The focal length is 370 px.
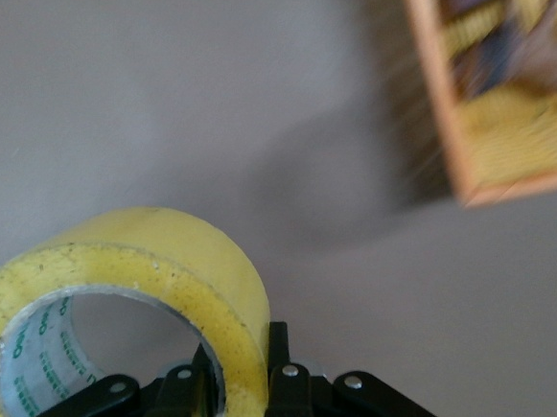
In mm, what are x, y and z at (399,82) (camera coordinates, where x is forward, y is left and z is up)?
(285, -93, 97)

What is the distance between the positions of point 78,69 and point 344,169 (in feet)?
0.756

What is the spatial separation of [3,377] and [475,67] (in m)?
0.310

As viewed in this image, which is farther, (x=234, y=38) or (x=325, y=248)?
(x=325, y=248)

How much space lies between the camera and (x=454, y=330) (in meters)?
0.337

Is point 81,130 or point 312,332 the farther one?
point 312,332

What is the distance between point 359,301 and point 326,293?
0.101ft

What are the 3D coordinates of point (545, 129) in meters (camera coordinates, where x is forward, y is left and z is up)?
(0.267, -0.192, 0.057)

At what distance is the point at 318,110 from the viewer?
0.295m

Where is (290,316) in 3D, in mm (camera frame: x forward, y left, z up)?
(338, -10, -99)

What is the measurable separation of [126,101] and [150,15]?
69 millimetres

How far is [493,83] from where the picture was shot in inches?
10.68

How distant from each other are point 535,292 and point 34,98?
0.459 metres

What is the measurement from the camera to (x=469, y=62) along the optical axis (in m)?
0.258

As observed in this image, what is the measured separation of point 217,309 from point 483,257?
0.281 meters

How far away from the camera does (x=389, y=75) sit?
11.18 inches

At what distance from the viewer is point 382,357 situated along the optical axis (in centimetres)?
34.5

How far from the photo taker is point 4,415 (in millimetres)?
128

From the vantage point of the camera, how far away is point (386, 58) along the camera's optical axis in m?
0.281

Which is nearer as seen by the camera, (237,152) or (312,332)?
(237,152)

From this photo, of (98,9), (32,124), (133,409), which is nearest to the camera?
(133,409)

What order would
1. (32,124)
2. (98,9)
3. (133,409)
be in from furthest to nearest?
1. (32,124)
2. (98,9)
3. (133,409)

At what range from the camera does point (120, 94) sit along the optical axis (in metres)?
0.297
